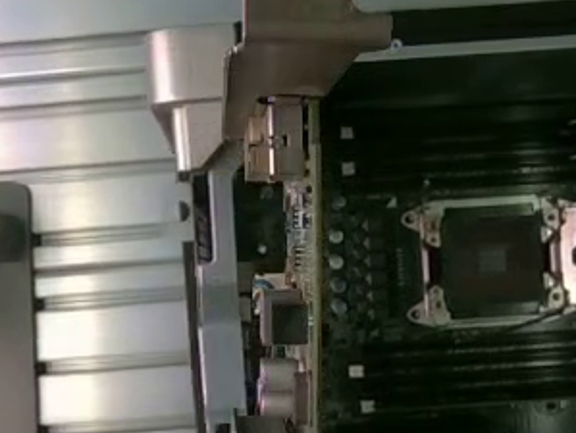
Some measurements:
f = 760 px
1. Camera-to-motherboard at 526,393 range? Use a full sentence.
Looking through the camera, the motherboard at 526,393 is about 44.9 cm away.
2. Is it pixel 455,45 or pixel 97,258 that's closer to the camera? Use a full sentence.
Looking at pixel 455,45 and pixel 97,258, what sits nearer the lens is pixel 455,45.
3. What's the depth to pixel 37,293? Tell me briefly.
Along the camera's viewing axis, pixel 37,293 is 45.9 cm out.
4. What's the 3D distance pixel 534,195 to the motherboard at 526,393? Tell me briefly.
From pixel 534,195 to the motherboard at 526,393 it is 11.7 cm.
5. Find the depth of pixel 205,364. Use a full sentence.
Seen from the camera, pixel 205,364 lies at a depth of 29.4 cm.
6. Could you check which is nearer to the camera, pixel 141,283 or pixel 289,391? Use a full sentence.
Looking at pixel 141,283 and pixel 289,391, what sits nearer the lens is pixel 289,391.
